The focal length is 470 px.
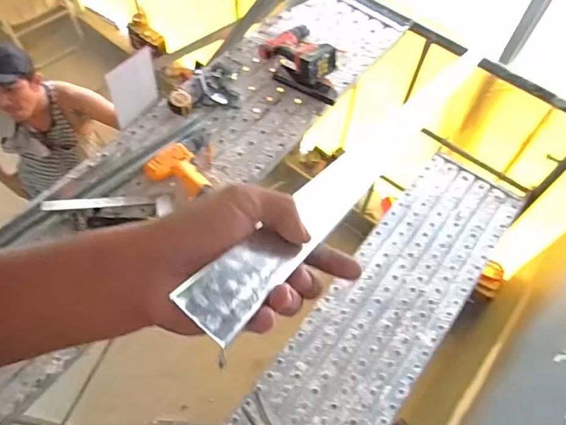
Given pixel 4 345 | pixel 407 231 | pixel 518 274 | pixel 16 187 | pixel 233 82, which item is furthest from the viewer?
pixel 518 274

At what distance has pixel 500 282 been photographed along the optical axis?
8.729 ft

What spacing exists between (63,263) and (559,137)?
2.024m

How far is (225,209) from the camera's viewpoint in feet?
0.918

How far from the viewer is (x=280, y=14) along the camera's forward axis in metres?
1.616

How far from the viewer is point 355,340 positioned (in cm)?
150.8

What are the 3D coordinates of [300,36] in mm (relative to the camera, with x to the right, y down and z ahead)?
(58, -587, 1563)

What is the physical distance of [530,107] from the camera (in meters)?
1.954

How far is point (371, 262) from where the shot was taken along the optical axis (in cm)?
165.0

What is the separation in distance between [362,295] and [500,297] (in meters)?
1.310

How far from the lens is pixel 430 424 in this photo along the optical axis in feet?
7.559

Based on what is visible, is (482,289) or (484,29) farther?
(482,289)

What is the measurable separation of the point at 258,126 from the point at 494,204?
102.7cm

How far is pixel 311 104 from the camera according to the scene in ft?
4.614

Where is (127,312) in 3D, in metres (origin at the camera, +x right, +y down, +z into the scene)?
(-0.094, 0.060, 0.282)

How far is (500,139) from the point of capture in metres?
2.081

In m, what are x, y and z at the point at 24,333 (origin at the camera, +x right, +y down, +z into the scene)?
(-0.149, 0.070, 0.270)

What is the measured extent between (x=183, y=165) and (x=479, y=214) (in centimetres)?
115.1

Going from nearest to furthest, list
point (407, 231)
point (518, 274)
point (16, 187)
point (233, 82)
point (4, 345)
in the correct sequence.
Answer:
1. point (4, 345)
2. point (233, 82)
3. point (407, 231)
4. point (16, 187)
5. point (518, 274)

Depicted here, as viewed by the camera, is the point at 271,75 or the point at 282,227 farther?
the point at 271,75

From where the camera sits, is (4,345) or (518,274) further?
(518,274)

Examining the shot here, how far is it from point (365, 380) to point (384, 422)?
0.415ft

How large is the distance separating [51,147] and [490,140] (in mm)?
1892
